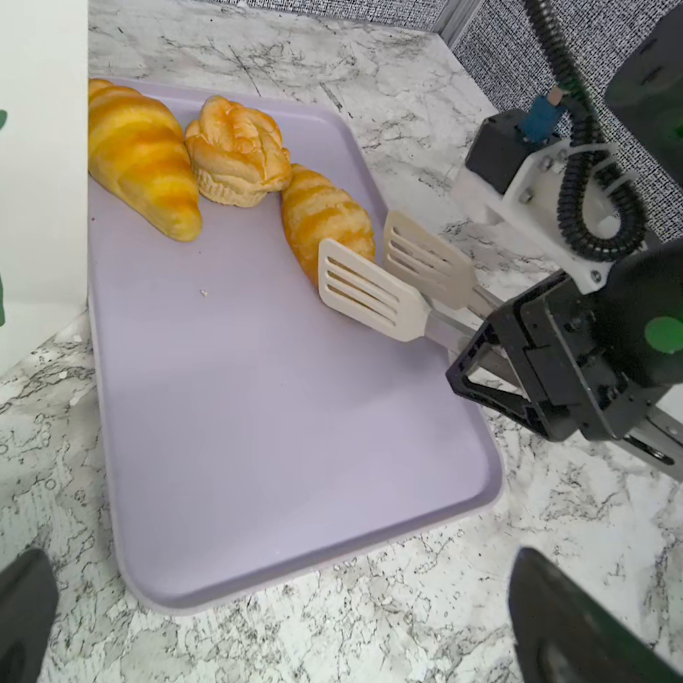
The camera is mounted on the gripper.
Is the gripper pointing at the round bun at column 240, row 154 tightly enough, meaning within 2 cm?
Nope

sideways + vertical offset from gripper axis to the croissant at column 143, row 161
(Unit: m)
The in-plane displacement from the gripper axis to the croissant at column 143, row 161 amounts to 0.089 m to the left and 0.029 m up.

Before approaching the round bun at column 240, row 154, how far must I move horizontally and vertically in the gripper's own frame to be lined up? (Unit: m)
Move 0.024 m to the left and 0.027 m up.

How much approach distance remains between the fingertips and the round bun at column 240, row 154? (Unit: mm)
311 mm forward.

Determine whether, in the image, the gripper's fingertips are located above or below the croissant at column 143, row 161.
The gripper's fingertips appear below the croissant at column 143, row 161 in the image.

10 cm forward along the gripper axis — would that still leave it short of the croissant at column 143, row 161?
Yep

